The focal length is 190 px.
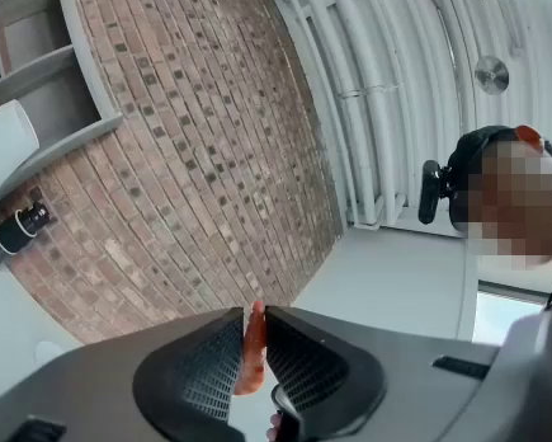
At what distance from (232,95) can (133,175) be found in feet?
1.809

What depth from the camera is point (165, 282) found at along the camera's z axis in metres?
0.650

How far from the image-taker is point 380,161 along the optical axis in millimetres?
1155

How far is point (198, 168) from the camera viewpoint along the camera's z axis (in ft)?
2.272

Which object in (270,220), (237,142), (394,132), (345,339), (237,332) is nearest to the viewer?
(345,339)

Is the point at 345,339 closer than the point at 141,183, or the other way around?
the point at 345,339

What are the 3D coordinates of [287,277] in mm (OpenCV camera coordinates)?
(76, 361, 1207)

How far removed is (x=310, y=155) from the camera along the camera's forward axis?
122.7 cm

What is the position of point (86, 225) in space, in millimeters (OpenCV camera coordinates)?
(-582, 18, 433)

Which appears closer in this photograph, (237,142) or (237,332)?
(237,332)

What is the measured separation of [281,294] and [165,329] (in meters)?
1.187

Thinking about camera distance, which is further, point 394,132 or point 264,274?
point 394,132

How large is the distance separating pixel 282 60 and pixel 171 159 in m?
0.913

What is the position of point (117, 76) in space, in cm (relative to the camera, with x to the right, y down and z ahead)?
(-51.1, -48.2, 41.3)

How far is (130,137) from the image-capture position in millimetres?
493

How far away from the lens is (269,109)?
92.1 cm

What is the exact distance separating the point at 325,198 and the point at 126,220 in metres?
1.256

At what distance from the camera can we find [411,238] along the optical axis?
153.0cm

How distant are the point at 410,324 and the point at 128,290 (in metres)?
1.512

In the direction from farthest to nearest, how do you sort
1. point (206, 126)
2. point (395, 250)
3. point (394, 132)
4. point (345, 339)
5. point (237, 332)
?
1. point (395, 250)
2. point (394, 132)
3. point (206, 126)
4. point (237, 332)
5. point (345, 339)

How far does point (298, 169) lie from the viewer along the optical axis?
1150 mm

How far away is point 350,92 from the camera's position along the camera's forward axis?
3.307 feet

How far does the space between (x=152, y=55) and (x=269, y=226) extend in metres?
0.933
